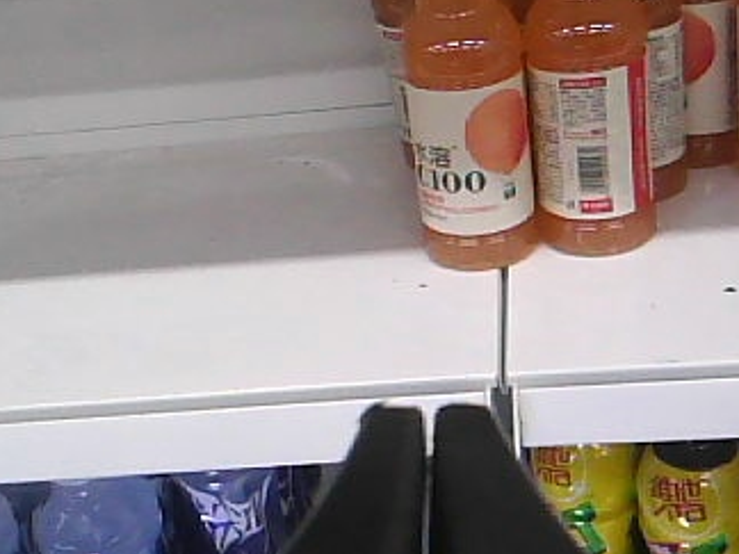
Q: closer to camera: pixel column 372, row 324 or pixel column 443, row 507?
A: Pixel column 443, row 507.
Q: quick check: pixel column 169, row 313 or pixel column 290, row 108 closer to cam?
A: Pixel column 169, row 313.
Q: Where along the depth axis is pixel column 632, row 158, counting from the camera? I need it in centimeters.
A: 57.4 cm.
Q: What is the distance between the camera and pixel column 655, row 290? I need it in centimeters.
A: 55.7 cm.
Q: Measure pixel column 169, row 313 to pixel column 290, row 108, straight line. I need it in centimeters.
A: 25.8 cm.
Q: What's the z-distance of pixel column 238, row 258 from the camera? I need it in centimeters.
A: 65.9 cm.
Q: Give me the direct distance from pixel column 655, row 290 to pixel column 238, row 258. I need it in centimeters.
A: 24.2 cm.
